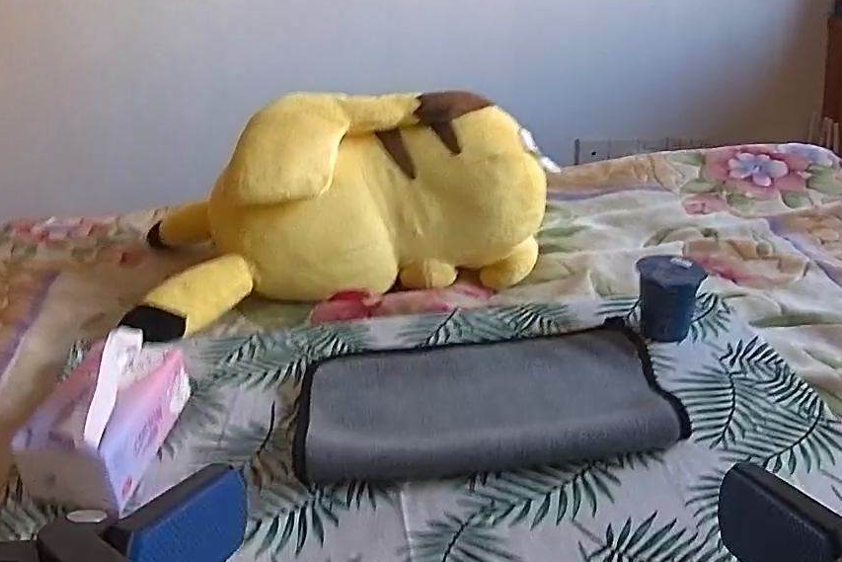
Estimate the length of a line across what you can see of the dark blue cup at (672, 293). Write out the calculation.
Real span ≈ 8.3 cm
Opposite edges: (670, 254), (675, 342)
Span in pixels = √((675 - 670)² + (342 - 254)²) = 88 px
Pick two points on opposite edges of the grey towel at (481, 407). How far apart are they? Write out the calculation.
Real span ≈ 29.2 cm
Opposite edges: (295, 429), (660, 387)
Span in pixels = √((660 - 295)² + (429 - 387)²) = 367 px
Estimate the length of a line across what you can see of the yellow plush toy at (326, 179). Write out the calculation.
Real span ≈ 22.8 cm
Opposite edges: (313, 93), (344, 296)
Span in pixels = √((344 - 313)² + (296 - 93)²) = 205 px
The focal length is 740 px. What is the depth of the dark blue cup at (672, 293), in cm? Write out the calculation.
Depth = focal length × real span / span in pixels = 740 × 8.3 / 88 = 69.8 cm
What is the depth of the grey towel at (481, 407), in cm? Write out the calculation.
Depth = focal length × real span / span in pixels = 740 × 29.2 / 367 = 58.9 cm
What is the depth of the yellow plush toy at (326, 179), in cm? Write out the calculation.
Depth = focal length × real span / span in pixels = 740 × 22.8 / 205 = 82.3 cm
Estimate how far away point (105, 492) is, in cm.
45.4
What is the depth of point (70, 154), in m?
1.656
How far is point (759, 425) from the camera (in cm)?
56.3
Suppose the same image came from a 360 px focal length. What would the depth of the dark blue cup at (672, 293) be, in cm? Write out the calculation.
Depth = focal length × real span / span in pixels = 360 × 8.3 / 88 = 34.0 cm
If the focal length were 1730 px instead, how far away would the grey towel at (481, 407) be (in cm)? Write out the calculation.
Depth = focal length × real span / span in pixels = 1730 × 29.2 / 367 = 137.6 cm
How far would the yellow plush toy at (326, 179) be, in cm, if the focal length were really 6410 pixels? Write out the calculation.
Depth = focal length × real span / span in pixels = 6410 × 22.8 / 205 = 712.9 cm
